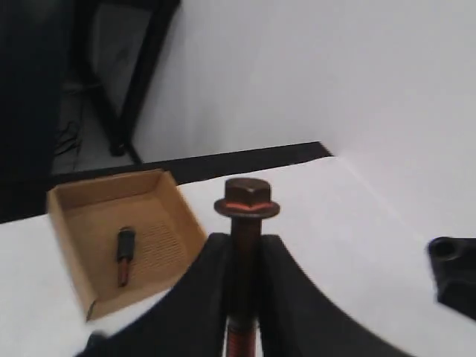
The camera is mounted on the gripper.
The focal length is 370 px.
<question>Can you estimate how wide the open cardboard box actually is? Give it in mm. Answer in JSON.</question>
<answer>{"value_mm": 158}</answer>
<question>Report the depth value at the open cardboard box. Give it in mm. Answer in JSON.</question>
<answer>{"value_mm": 484}</answer>
